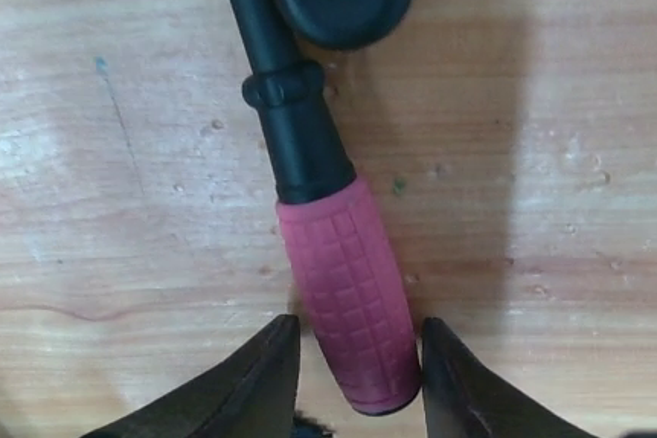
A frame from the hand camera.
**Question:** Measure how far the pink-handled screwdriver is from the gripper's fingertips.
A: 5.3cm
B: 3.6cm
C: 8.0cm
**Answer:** B: 3.6cm

